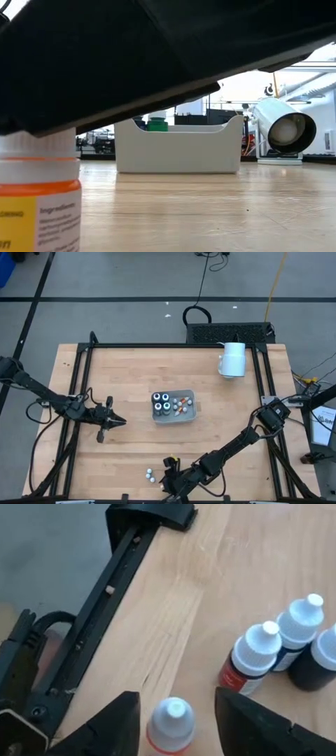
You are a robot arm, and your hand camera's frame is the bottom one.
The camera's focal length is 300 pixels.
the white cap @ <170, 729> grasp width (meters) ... 0.015
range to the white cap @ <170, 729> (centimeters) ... 9.7
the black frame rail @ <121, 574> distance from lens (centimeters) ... 18.7
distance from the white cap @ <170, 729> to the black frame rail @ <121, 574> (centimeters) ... 11.9
